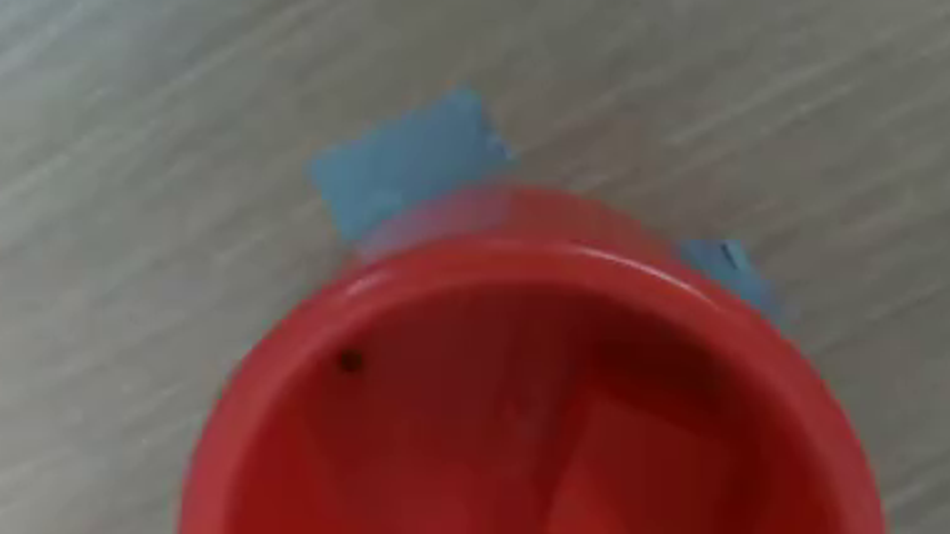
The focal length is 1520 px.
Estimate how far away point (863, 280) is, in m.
0.270
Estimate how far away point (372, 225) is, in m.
0.276
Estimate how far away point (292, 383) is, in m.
0.210
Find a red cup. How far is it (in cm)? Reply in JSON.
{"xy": [517, 383], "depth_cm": 27.4}
